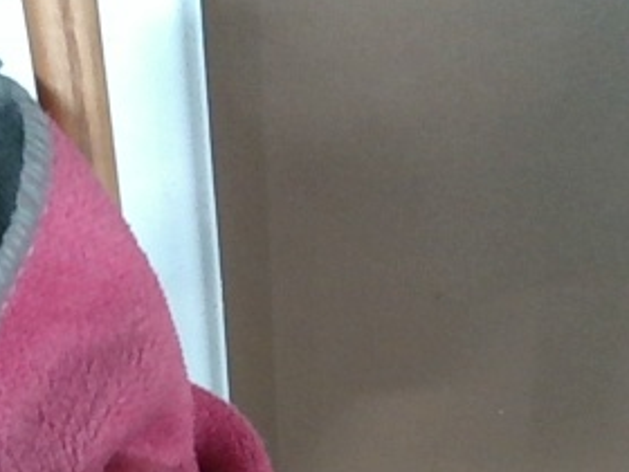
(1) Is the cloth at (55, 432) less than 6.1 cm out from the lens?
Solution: No
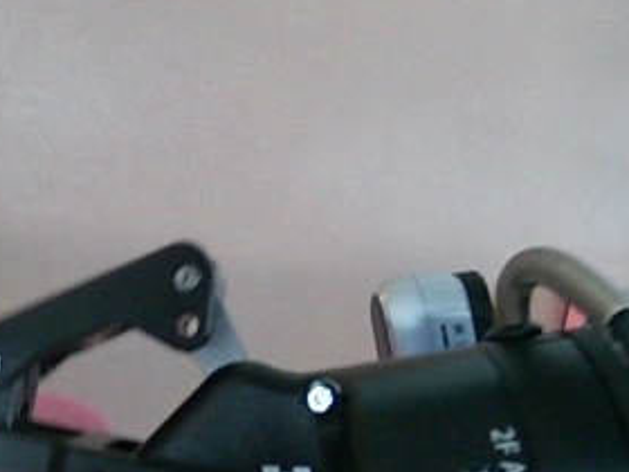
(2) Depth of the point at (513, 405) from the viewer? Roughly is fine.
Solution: 19 cm
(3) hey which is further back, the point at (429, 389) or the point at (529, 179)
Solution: The point at (529, 179)
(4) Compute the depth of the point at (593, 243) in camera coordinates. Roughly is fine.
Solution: 107 cm
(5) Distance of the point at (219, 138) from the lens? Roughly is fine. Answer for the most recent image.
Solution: 63 cm
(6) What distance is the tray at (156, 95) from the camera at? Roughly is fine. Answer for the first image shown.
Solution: 27 cm
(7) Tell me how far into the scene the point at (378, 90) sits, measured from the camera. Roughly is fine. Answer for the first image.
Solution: 29 cm
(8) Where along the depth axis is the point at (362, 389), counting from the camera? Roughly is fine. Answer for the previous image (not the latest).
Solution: 33 cm
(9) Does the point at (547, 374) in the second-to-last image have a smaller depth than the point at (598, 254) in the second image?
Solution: Yes
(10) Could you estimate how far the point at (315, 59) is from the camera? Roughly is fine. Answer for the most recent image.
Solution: 69 cm
